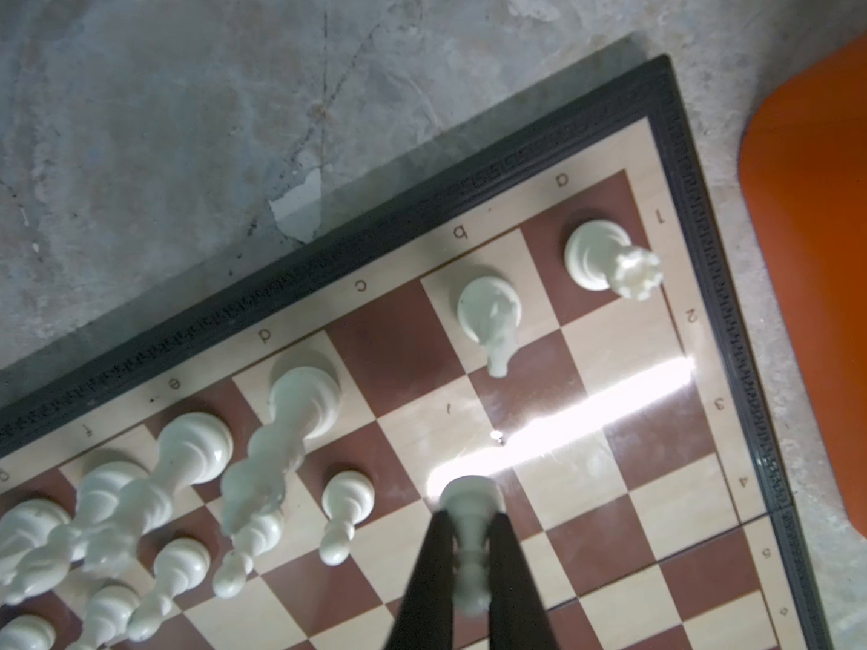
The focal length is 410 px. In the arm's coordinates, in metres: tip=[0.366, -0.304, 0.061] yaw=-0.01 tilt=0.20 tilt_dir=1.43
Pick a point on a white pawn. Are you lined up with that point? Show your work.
White pawn: pixel (469, 493)
Where the gripper would land: (458, 439)
Offset right in the picture ≈ 0.002 m
Offset up in the picture ≈ 0.006 m (measured in the arm's xy plane; from this camera angle, the point appears below the landing spot)
Picture right, in the arm's axes = (cos(yaw), sin(yaw)) = (cos(-0.01), sin(-0.01)) = (1.000, -0.010)
Picture up, in the arm's axes = (-sin(yaw), cos(yaw)) = (0.010, 1.000)
Move = offset right × picture right + offset up × picture up = 0.002 × (1.000, -0.010) + 0.006 × (0.010, 1.000) = (0.002, 0.006) m
Target = tip + move = (0.366, -0.304) + (0.002, 0.006) = (0.368, -0.298) m
Distance to move = √(0.002² + 0.006²) = 0.006 m
Lined up (within 0.02 m)? 0.006 < 0.02, so yes
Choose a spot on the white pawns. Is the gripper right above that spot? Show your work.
White pawns: pixel (345, 508)
Where the gripper would land: (458, 439)
Offset right in the picture ≈ -0.035 m
Offset up in the picture ≈ -0.016 m
Picture right, in the arm's axes = (cos(yaw), sin(yaw)) = (cos(-0.01), sin(-0.01)) = (1.000, -0.010)
Picture up, in the arm's axes = (-sin(yaw), cos(yaw)) = (0.010, 1.000)
Move = offset right × picture right + offset up × picture up = -0.035 × (1.000, -0.010) + (-0.016) × (0.010, 1.000) = (-0.035, -0.016) m
Target = tip + move = (0.366, -0.304) + (-0.035, -0.016) = (0.331, -0.320) m
Distance to move = √((-0.035)² + (-0.016)²) = 0.038 m
Lined up (within 0.02 m)? 0.038 ≥ 0.02, so no
